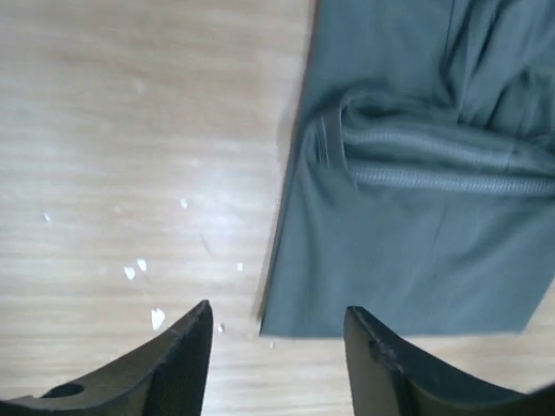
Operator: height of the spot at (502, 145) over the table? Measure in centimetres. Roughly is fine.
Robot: The spot at (502, 145) is 2 centimetres above the table.
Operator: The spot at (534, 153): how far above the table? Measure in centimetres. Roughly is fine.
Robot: Measured up from the table, the spot at (534, 153) is at 2 centimetres.
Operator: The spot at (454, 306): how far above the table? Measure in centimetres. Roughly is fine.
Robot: Measured up from the table, the spot at (454, 306) is at 0 centimetres.
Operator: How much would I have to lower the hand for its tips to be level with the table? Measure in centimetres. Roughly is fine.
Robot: To bring its tips level with the table, the hand must descend 14 centimetres.
